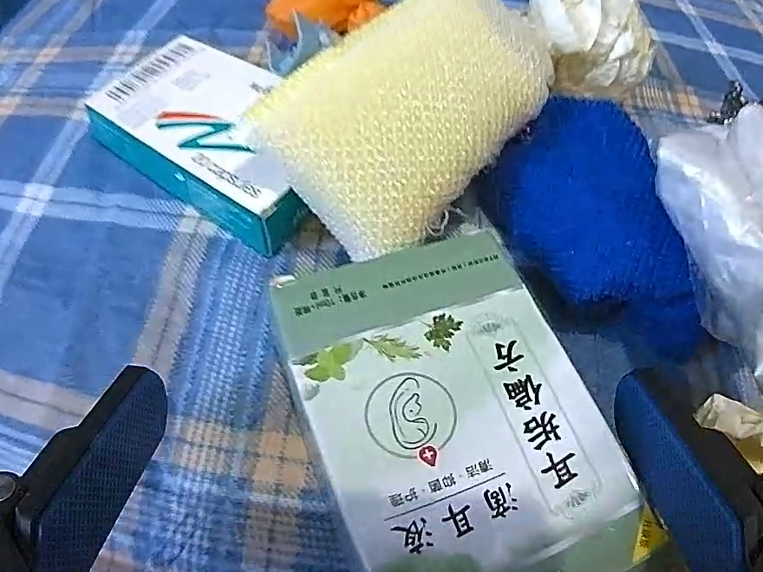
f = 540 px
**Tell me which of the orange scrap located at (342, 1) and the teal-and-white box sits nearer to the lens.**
The teal-and-white box

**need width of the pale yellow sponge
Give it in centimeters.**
Approx. 5.2 centimeters

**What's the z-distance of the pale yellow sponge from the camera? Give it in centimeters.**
Approx. 13.3 centimeters

